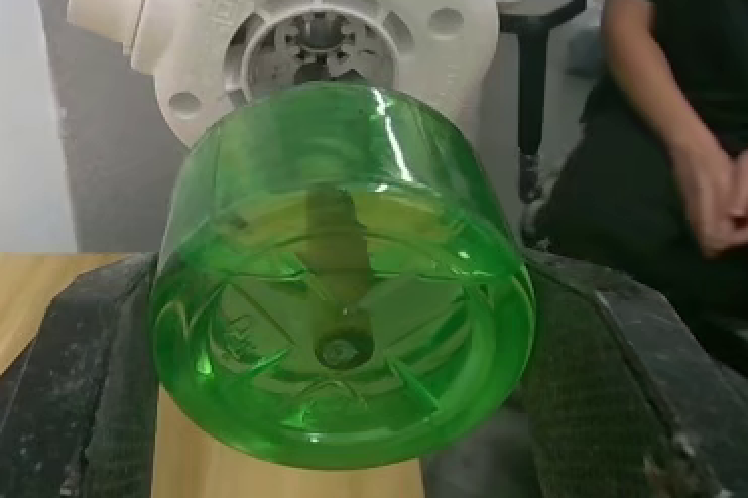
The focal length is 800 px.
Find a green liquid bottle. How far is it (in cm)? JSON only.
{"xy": [343, 299], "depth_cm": 8.8}
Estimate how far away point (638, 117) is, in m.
0.925
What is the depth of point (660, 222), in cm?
90.9
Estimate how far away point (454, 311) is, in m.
0.089
